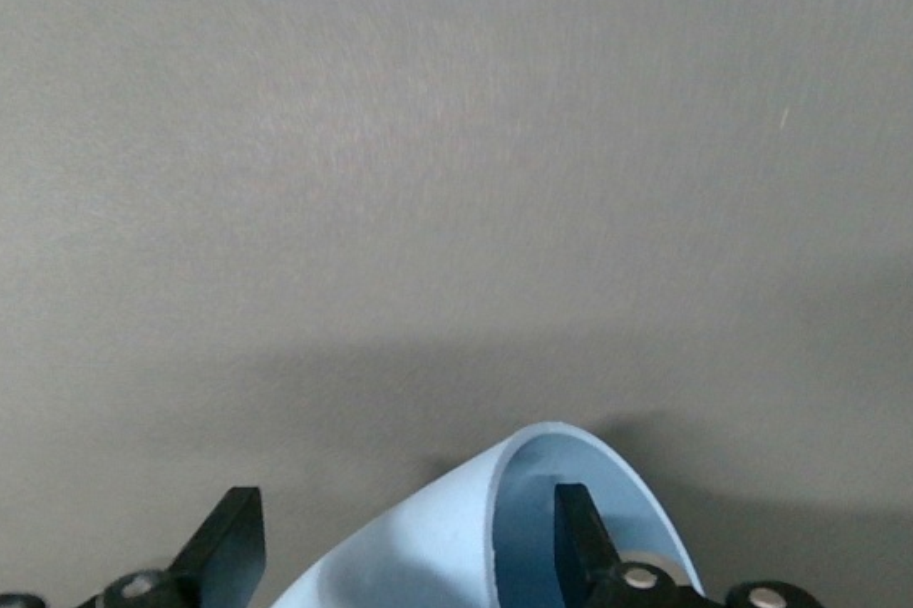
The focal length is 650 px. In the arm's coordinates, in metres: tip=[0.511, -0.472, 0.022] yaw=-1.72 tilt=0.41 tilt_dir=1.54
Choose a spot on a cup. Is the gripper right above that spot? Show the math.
Cup: pixel (414, 590)
Going straight down, the gripper lands at: (410, 539)
Offset right in the image ≈ 0.022 m
Offset up in the image ≈ 0.014 m, after correcting for the viewing angle (in raw pixels, the point is below the landing spot)
Image right, in the arm's axes = (cos(yaw), sin(yaw)) = (cos(-1.72), sin(-1.72)) = (-0.149, -0.989)
Image up, in the arm's axes = (-sin(yaw), cos(yaw)) = (0.989, -0.149)
Move = offset right × image right + offset up × image up = 0.022 × (-0.149, -0.989) + 0.014 × (0.989, -0.149) = (0.011, -0.024) m
New position = tip + move = (0.511, -0.472) + (0.011, -0.024) = (0.522, -0.496) m
Length of the move = √(0.011² + (-0.024)²) = 0.026 m
Lined up (within 0.02 m)? 0.026 ≥ 0.02, so no
